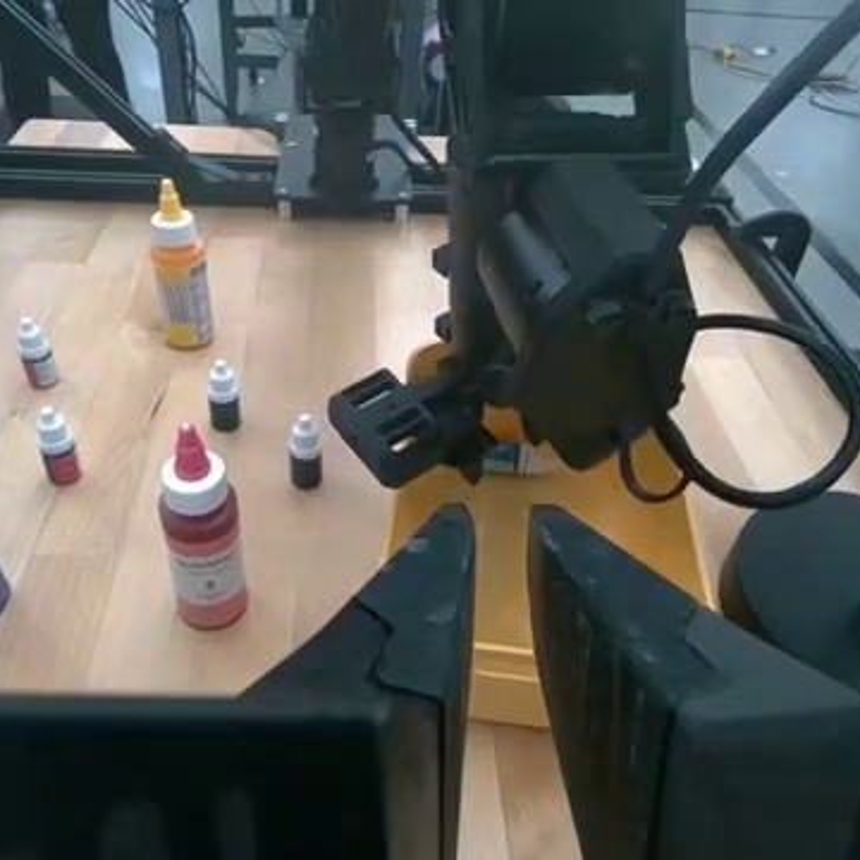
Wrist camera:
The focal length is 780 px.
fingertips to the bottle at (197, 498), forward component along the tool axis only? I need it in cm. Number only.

19.7

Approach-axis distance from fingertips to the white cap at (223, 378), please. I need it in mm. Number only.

363

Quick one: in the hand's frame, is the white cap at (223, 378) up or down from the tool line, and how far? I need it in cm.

8.6 down

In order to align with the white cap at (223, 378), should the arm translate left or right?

left

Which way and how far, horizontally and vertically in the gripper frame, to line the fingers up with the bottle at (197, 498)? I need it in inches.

4.0 to the left, 3.4 down

